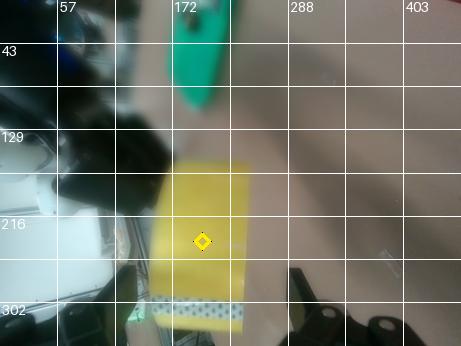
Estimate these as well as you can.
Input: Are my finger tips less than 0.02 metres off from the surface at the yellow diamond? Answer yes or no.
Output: no
